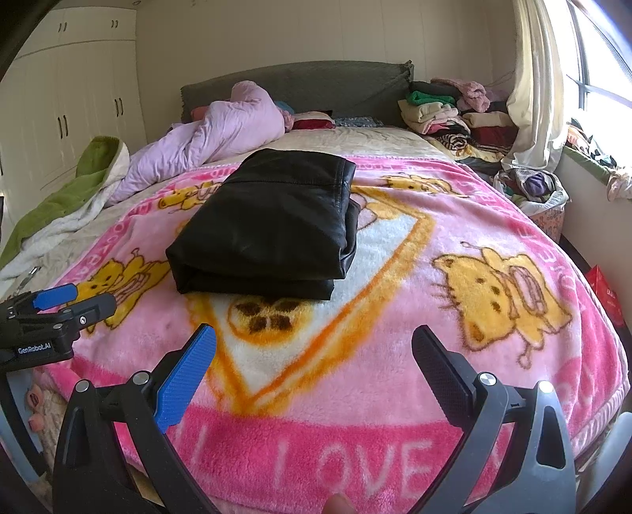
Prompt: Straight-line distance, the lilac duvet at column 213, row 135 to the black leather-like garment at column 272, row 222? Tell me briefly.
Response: Estimated: 90.3 cm.

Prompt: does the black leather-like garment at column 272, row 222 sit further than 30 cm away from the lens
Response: no

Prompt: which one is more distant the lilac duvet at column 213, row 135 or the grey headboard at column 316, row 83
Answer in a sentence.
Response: The grey headboard, it's more distant.

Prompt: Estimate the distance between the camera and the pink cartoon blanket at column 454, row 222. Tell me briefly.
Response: 37.7 cm or so.

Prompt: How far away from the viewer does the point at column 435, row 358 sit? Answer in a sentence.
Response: The depth is 8.2 cm.

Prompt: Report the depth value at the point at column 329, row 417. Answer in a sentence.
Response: The camera is 15.8 cm from the point at column 329, row 417.

